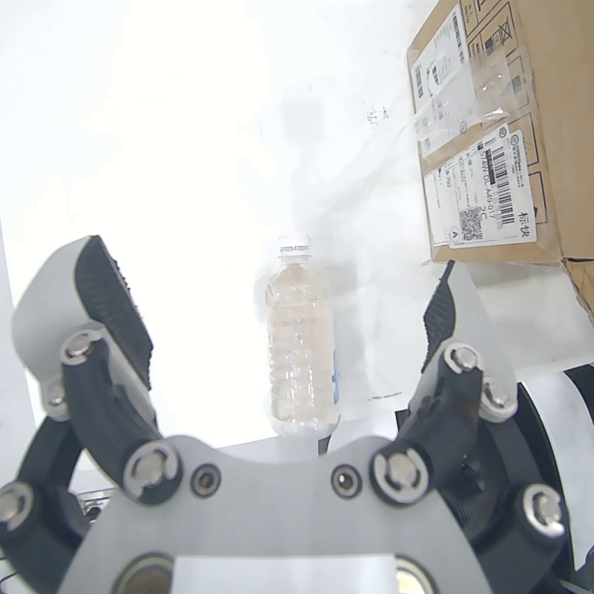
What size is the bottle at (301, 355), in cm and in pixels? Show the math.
Physical span ≈ 16.9 cm
Endpoints: (295, 237), (306, 436)
Apparent span = √((306 - 295)² + (436 - 237)²) = 199 px
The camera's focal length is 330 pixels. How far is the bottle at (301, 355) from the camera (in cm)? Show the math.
Distance from the camera = focal length · physical span / apparent span = 330 · 16.9 / 199 = 28.0 cm
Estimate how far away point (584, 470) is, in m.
0.650
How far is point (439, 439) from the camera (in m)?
0.065
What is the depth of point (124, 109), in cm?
34.2
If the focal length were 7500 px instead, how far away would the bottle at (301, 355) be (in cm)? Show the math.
Distance from the camera = focal length · physical span / apparent span = 7500 · 16.9 / 199 = 636.9 cm
